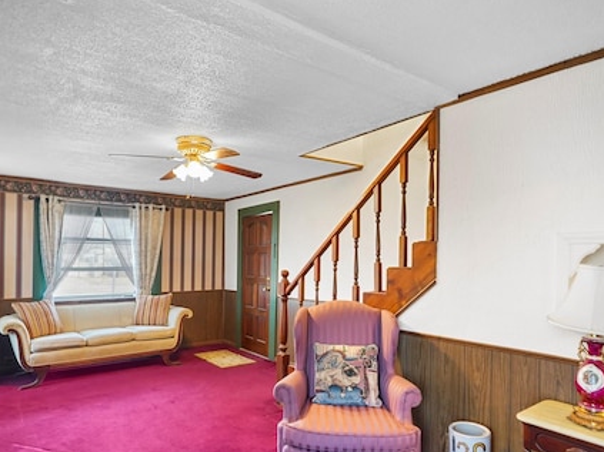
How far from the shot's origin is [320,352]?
270 centimetres

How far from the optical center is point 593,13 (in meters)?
1.81

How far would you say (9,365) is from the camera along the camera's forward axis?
4767 millimetres

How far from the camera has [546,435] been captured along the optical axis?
1.85 m

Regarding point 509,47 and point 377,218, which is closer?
point 509,47

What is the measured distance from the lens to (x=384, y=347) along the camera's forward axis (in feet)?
8.84

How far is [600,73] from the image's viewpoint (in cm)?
210

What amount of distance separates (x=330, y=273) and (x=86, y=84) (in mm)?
3087

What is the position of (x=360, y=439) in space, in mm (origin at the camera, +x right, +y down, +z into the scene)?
(307, 1129, 2124)

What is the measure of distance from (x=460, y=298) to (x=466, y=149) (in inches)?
36.4

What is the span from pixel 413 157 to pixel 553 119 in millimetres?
1734

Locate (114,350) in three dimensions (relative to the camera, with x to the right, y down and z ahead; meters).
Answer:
(-2.24, 1.49, 4.86)

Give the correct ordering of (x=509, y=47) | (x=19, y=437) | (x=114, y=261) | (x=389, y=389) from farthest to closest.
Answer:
(x=114, y=261) > (x=19, y=437) > (x=389, y=389) > (x=509, y=47)

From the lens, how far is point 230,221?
6.69 metres

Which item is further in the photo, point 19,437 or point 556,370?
point 19,437

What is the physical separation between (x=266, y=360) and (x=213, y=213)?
254 centimetres

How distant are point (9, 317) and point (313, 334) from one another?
3582 millimetres

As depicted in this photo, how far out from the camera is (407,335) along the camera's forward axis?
2.78 meters

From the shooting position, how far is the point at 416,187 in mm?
3895

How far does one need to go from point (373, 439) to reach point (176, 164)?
3.32 meters

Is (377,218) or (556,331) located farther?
(377,218)

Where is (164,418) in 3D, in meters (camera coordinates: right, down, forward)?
(-1.19, 1.68, 3.50)

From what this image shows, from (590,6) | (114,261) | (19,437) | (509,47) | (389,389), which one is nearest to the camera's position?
(590,6)
